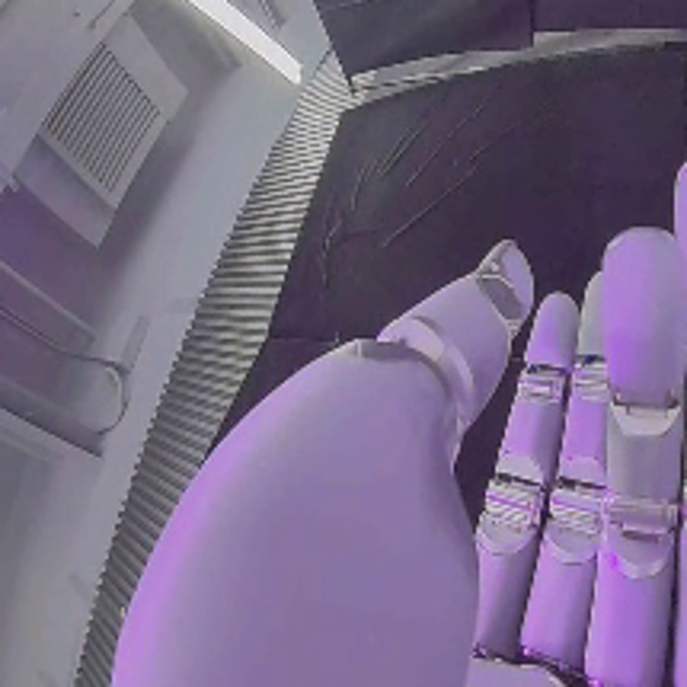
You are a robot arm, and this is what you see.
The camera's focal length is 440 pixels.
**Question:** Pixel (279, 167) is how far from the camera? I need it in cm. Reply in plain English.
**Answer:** Seen from the camera, pixel (279, 167) lies at a depth of 165.5 centimetres.

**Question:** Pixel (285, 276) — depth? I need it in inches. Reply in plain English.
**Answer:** The z-distance from the camera to pixel (285, 276) is 51.5 inches.

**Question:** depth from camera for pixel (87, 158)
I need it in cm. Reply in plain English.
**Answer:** Relative to the camera, pixel (87, 158) sits at a depth of 176.5 centimetres.

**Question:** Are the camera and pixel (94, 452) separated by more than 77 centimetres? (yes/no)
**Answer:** Yes

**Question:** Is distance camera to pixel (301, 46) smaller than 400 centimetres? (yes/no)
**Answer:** Yes

